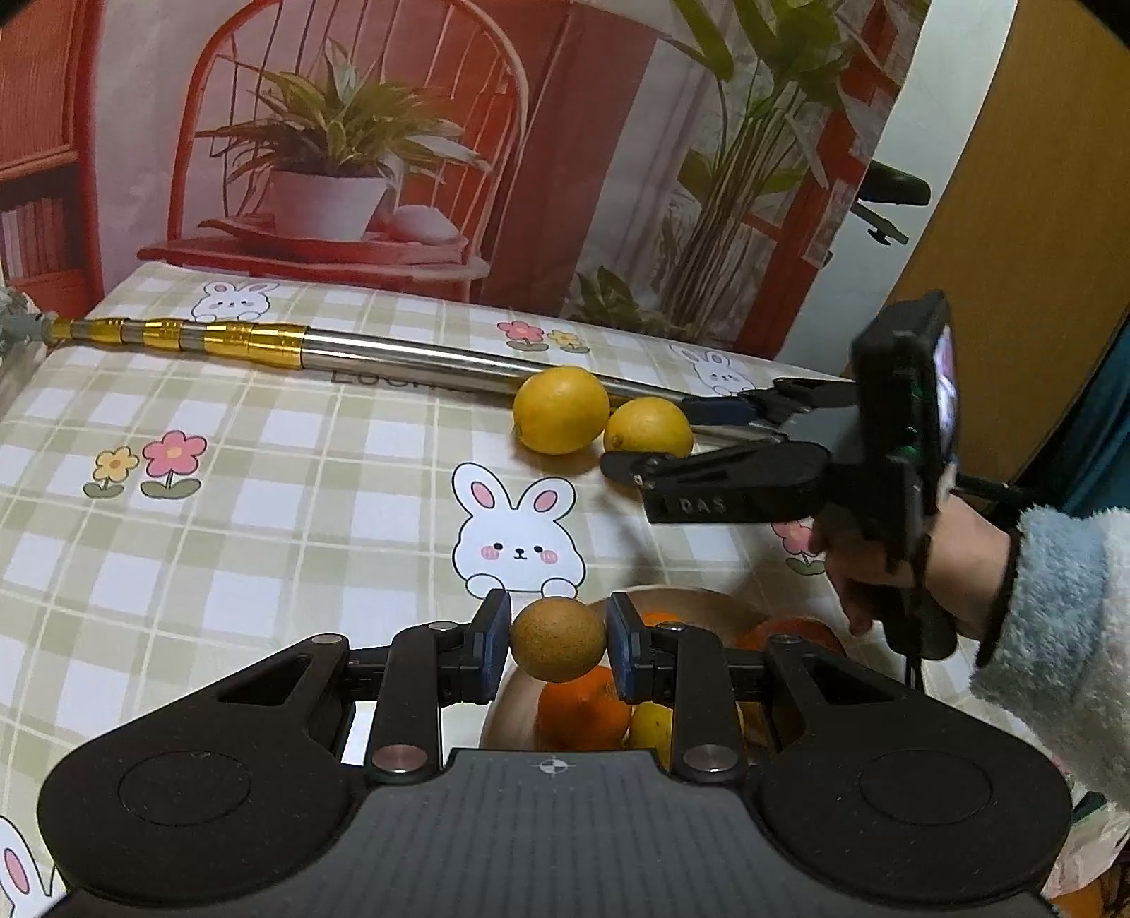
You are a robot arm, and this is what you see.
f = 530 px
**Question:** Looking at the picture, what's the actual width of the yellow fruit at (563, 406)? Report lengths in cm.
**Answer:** 6.0 cm

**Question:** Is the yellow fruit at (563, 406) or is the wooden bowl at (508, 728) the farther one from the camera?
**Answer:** the yellow fruit

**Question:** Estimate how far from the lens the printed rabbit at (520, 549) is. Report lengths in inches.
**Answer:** 11.0 in

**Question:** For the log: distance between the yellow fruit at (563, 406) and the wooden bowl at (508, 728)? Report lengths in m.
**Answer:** 0.188 m

